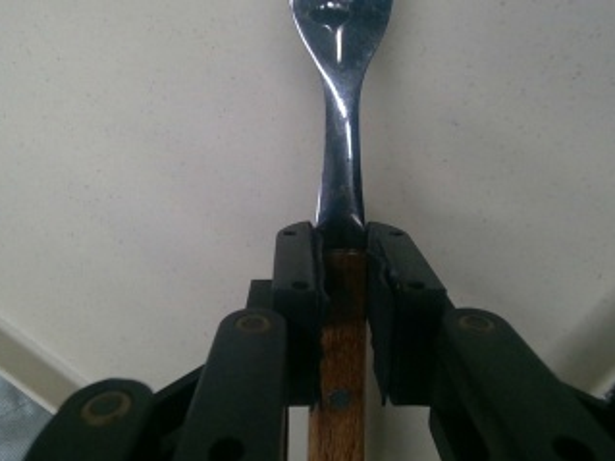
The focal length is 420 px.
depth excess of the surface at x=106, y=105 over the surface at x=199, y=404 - 7.9 centimeters
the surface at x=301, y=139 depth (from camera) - 12.2 centimeters
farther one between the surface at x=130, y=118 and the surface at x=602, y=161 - The surface at x=130, y=118
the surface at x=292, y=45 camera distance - 11.6 centimeters
